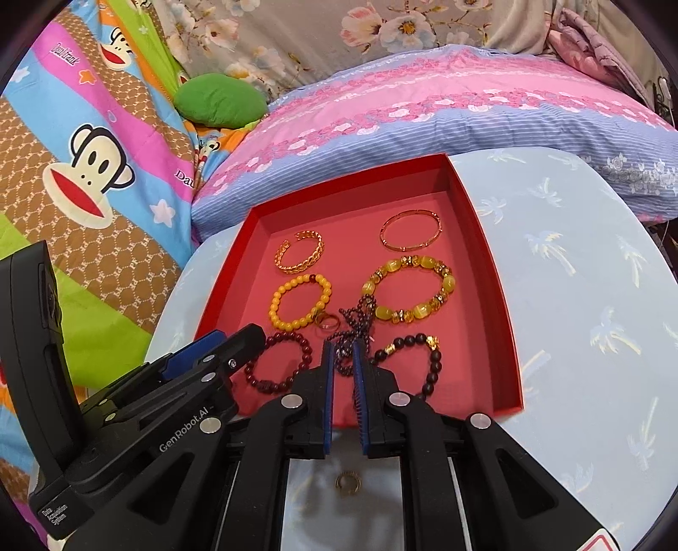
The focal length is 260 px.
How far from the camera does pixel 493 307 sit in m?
0.14

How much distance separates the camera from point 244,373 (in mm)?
223

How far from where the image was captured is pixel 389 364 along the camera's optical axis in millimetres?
179

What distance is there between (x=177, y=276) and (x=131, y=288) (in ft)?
0.33

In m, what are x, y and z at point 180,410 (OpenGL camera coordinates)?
(-0.056, -0.044, -0.072)

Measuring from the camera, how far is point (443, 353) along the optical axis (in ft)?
0.55

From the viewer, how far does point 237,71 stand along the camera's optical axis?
721mm

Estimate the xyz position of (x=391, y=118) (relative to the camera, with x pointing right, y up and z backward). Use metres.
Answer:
(0.085, 0.275, -0.366)

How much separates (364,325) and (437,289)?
0.07 meters

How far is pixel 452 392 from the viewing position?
0.489 feet

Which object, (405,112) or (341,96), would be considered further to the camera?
(341,96)

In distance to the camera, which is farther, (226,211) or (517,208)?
(226,211)

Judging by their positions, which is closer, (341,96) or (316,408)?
(316,408)

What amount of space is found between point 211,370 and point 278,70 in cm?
116.5

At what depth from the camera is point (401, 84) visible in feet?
1.67

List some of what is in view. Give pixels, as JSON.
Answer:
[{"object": "colourful monkey-print quilt", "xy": [98, 161]}]

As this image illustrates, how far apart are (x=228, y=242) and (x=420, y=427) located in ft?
1.31

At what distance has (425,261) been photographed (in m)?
0.21
